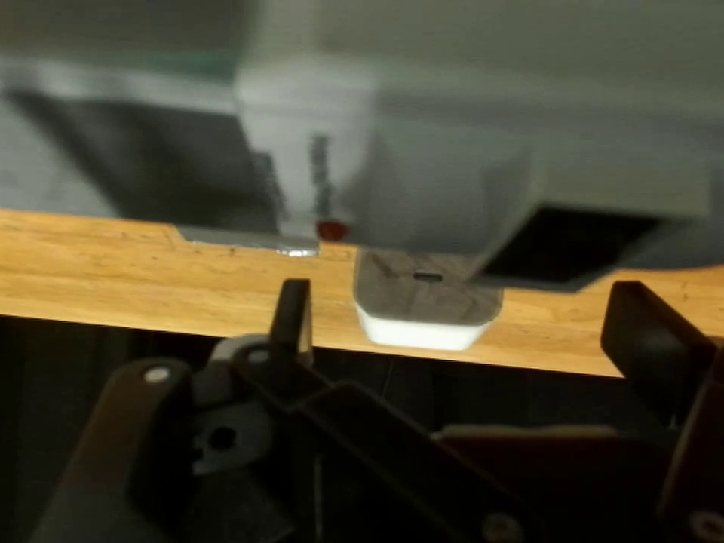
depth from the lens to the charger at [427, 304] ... 15.6 cm
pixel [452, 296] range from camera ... 15.7 cm
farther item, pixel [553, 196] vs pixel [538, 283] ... Pixel [538, 283]
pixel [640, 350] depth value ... 13.9 cm
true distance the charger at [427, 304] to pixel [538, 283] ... 6.8 cm
